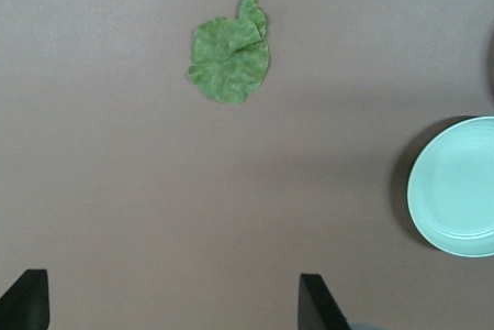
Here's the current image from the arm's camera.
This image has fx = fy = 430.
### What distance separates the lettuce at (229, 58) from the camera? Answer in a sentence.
Relative to the camera, the lettuce at (229, 58) sits at a depth of 56.7 cm.

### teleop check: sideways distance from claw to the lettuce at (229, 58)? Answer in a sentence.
Taken left-right from the claw, the lettuce at (229, 58) is located 4.8 cm right.

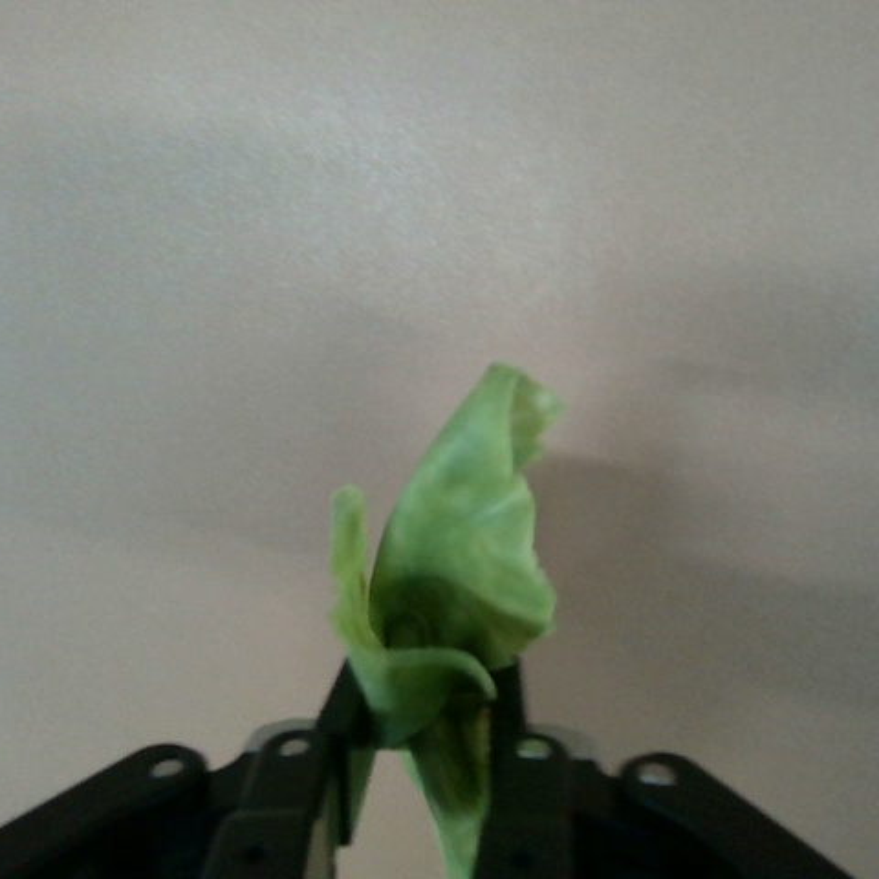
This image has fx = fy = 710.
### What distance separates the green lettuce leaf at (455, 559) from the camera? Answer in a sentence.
Relative to the camera, the green lettuce leaf at (455, 559) sits at a depth of 14.4 cm.

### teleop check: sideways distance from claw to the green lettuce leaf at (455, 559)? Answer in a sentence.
Taken left-right from the claw, the green lettuce leaf at (455, 559) is located 0.6 cm right.

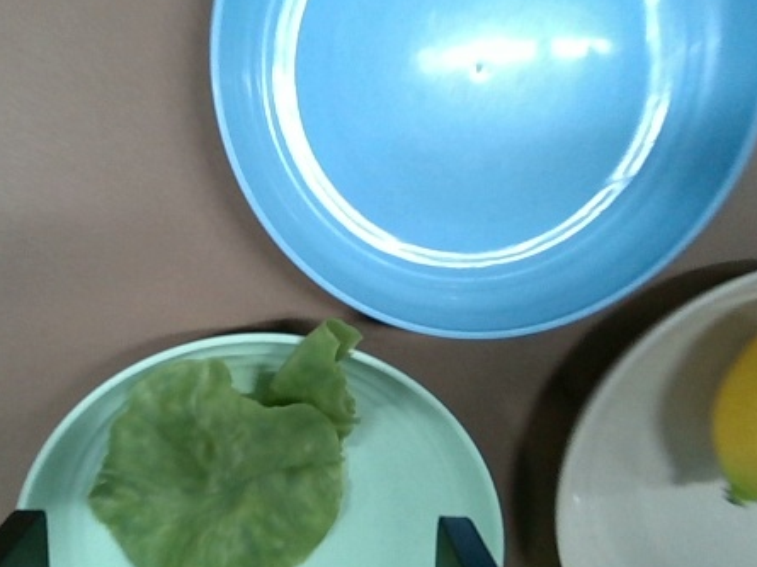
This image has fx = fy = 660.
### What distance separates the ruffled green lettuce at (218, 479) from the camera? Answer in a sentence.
Relative to the camera, the ruffled green lettuce at (218, 479) sits at a depth of 27.3 cm.

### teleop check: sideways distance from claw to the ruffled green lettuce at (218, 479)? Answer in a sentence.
Taken left-right from the claw, the ruffled green lettuce at (218, 479) is located 1.7 cm left.

